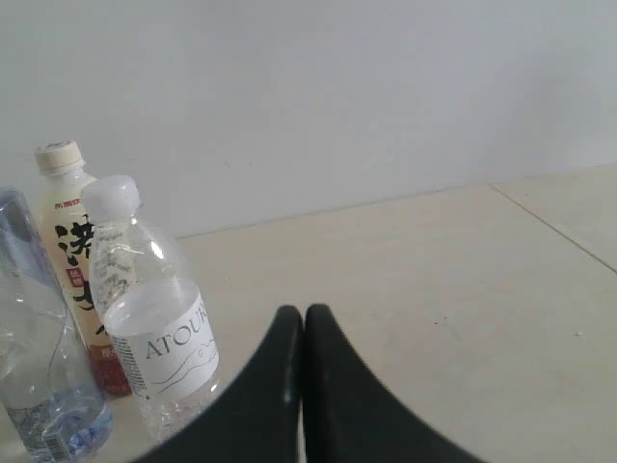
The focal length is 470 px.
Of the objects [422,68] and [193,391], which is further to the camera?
[422,68]

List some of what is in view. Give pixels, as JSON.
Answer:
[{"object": "short clear bottle", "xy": [154, 317]}]

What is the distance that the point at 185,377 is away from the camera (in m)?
0.306

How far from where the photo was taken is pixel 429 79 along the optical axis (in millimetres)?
624

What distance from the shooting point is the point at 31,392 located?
30.7 cm

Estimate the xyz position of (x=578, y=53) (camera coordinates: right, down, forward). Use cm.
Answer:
(35.6, -20.7, 62.8)

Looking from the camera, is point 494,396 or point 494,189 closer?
point 494,396

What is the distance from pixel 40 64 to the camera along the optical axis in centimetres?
57.3

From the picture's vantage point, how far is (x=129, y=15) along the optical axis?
56.4cm

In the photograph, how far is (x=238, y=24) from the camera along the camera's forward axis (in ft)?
1.899

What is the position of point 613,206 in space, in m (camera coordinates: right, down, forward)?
(0.375, -0.006, 0.587)

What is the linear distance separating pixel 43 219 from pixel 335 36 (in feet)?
1.315

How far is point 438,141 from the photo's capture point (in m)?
0.663

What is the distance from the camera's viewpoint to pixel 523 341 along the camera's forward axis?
0.393 metres

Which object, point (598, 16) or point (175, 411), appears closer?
point (175, 411)

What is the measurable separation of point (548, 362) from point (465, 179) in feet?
1.193

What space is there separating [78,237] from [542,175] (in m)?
0.628

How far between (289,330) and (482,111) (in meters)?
0.620
